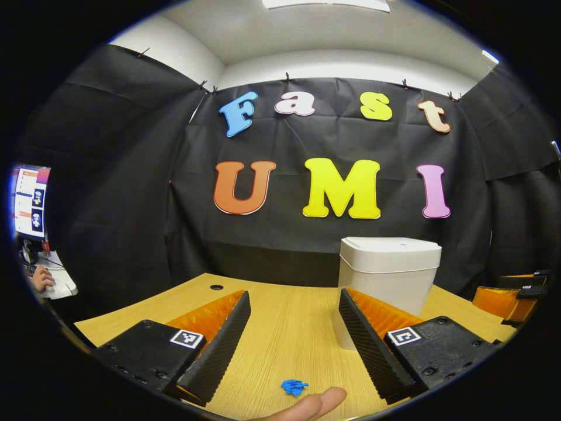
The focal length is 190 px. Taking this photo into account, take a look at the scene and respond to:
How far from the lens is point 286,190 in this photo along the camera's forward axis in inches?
30.70

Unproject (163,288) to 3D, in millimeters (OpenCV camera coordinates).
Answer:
(-590, 426, 719)

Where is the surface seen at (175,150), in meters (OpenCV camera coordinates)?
(-0.535, -0.343, 0.794)

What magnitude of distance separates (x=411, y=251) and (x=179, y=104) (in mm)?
1144

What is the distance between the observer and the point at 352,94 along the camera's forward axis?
784 millimetres

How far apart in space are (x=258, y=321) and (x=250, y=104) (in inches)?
42.13

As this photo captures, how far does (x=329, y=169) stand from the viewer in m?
0.75

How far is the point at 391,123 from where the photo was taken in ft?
2.37

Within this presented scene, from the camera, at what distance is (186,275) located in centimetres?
77.6

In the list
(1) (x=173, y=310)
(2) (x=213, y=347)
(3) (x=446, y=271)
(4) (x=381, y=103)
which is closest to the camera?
(2) (x=213, y=347)

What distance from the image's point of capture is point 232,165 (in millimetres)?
814

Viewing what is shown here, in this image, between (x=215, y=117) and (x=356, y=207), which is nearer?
(x=356, y=207)

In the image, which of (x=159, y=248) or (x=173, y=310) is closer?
(x=173, y=310)

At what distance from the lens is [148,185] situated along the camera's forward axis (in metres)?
0.67

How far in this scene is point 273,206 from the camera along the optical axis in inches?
30.58

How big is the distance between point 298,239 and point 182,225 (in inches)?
21.59

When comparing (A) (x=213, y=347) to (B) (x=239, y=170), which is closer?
(A) (x=213, y=347)

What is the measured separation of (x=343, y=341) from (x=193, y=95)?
1.34 metres

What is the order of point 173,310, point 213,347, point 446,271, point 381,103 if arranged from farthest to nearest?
point 381,103 > point 446,271 > point 173,310 > point 213,347

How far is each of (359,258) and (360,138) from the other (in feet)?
2.35

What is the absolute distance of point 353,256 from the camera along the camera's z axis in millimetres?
274

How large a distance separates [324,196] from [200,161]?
1.991ft

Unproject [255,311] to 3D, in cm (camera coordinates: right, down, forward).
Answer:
(-7.7, 32.4, 45.6)
